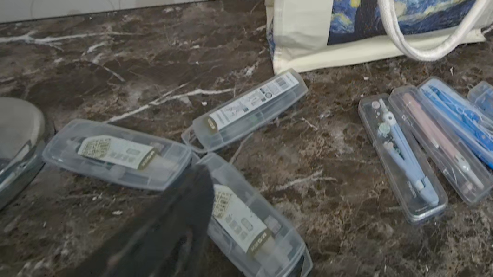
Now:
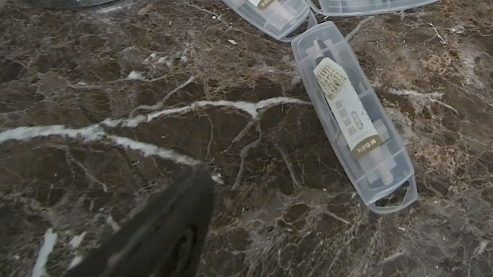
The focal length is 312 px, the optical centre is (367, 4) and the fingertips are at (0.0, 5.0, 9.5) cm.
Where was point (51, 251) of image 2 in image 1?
out of view
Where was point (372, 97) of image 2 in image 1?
[259, 200]
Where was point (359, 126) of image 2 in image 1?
[249, 228]
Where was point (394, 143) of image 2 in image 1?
[285, 230]
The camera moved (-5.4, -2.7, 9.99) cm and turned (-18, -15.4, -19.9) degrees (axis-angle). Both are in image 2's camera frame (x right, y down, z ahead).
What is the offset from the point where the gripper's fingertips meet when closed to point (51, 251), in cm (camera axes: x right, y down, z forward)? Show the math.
Match in image 1: out of view, so can't triangulate
Estimated depth ≈ 17.2 cm
Right of the camera ≈ -17.5 cm
Down from the camera ≈ 12.8 cm
Offset = (right, down, depth) − fingertips = (-17.5, 12.8, 17.2) − (0.0, 5.0, 9.5) = (-17.5, 7.8, 7.7) cm
Would closing now pinch that exact spot? no
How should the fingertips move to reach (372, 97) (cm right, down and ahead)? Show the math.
Match in image 1: (259, 200)
Lens distortion: small, but non-square pixels can throw off triangulation
Estimated depth ≈ 24.1 cm
Right of the camera ≈ 0.4 cm
Down from the camera ≈ 6.7 cm
Offset = (right, down, depth) − fingertips = (0.4, 6.7, 24.1) − (0.0, 5.0, 9.5) = (0.4, 1.7, 14.6) cm
Would closing now pinch that exact spot? no
